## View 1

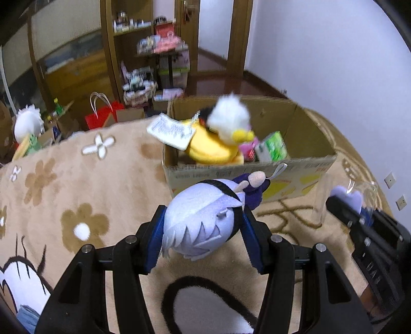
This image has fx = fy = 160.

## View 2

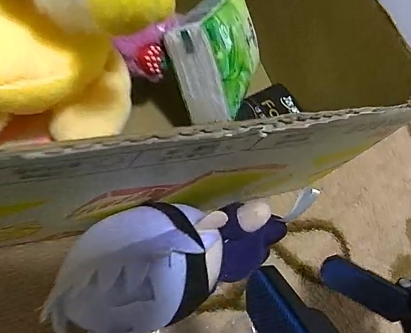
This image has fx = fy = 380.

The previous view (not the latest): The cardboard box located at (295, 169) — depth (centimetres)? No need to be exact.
17 centimetres.
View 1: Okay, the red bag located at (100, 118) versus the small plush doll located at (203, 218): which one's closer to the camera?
The small plush doll.
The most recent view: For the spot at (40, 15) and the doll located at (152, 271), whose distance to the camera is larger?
The doll located at (152, 271).
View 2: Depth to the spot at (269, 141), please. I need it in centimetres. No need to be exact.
11 centimetres.
